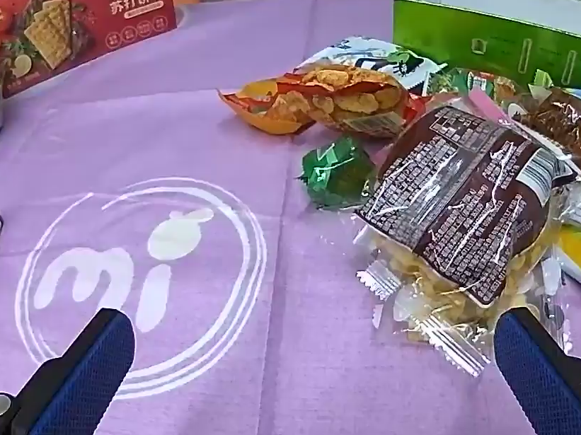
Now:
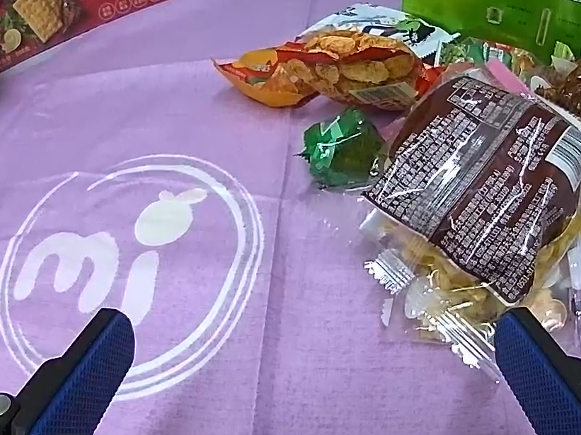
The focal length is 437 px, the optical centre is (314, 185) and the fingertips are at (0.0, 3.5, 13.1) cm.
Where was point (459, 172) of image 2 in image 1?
[439, 192]
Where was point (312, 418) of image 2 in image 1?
[311, 411]
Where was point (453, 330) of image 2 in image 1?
[438, 332]
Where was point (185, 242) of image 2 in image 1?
[195, 256]
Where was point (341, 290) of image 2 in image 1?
[337, 298]
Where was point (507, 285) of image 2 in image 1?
[482, 289]
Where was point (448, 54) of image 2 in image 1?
[435, 84]
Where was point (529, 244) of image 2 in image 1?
[501, 253]
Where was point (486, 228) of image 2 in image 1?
[463, 240]
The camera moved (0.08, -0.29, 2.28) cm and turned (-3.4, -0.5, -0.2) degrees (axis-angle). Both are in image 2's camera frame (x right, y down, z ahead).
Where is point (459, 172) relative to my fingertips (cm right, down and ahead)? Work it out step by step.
Match in image 1: (439, 192)
Lens distortion: too large to triangulate
Estimated depth ≈ 15.6 cm
Right of the camera ≈ 5.4 cm
Down from the camera ≈ -0.5 cm
Offset = (right, down, depth) − fingertips = (5.4, -0.5, 15.6) − (0.0, 3.5, 13.1) = (5.4, -4.0, 2.5) cm
Between the fingers? no
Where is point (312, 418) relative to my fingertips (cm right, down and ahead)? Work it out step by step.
Match in image 1: (311, 411)
Lens distortion: noticeable, but triangulation still works here
Without the rotation = (311, 411) rotated by (3.4, 0.5, 0.2) degrees = (314, 379)
Parallax in y = 379 − 418 = -39 px
Pixels from centre = 379 − 185 = 194 px
Depth = (focal length × move down − pixels from centre × move ahead) / parallax = (437 × (-0.29) − 194 × 2.28) / (-39) = (-126.73 − 442.32) / (-39) = -569.05 / (-39) = 14.6 cm
Right of the camera ≈ -0.1 cm
Down from the camera ≈ 8.7 cm
Offset = (right, down, depth) − fingertips = (-0.1, 8.7, 14.6) − (0.0, 3.5, 13.1) = (-0.1, 5.2, 1.5) cm
Between the fingers? no
